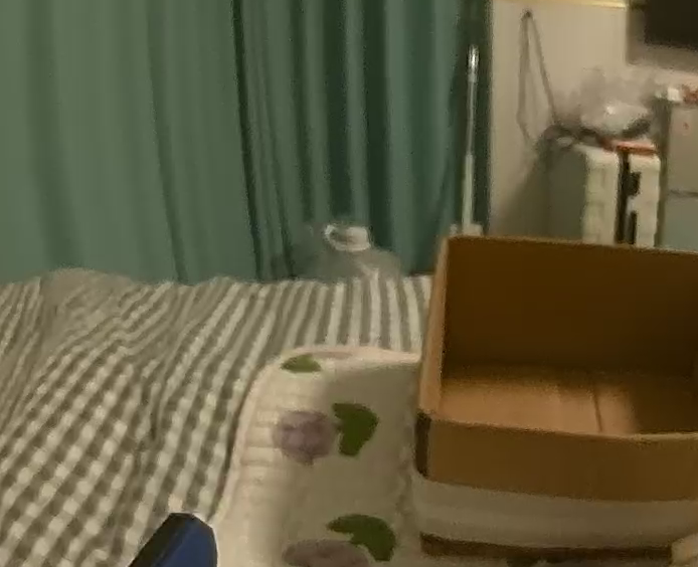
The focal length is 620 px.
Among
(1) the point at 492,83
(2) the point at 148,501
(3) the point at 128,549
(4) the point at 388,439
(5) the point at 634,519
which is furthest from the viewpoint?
(1) the point at 492,83

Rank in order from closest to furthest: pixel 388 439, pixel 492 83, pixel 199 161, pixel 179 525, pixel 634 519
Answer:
pixel 179 525, pixel 634 519, pixel 388 439, pixel 199 161, pixel 492 83

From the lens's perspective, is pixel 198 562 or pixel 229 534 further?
pixel 229 534

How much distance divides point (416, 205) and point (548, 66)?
0.720 m

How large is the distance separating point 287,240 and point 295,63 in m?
0.673

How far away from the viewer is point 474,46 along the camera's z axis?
6.977 feet

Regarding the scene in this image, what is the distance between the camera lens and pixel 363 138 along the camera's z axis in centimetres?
226.2

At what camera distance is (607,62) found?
2010mm

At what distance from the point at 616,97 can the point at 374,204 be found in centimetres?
97.2

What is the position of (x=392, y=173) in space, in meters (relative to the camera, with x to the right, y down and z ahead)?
(0.155, -0.409, 2.275)

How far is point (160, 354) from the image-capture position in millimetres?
510

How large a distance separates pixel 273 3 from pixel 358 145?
2.059 feet

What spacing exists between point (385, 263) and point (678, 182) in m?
0.971

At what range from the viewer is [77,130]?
112.9cm

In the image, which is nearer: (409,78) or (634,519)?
(634,519)

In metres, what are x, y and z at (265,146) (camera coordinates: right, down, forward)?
(-0.317, -0.505, 2.240)

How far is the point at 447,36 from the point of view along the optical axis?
6.978 ft

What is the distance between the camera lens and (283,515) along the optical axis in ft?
1.197

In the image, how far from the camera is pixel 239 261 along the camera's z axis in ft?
7.200

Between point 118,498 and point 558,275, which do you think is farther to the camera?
point 558,275

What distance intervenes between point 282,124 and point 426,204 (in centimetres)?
62.5

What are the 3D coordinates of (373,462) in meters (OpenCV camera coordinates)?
(0.015, 0.118, 0.397)

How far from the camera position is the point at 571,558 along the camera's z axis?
12.11 inches
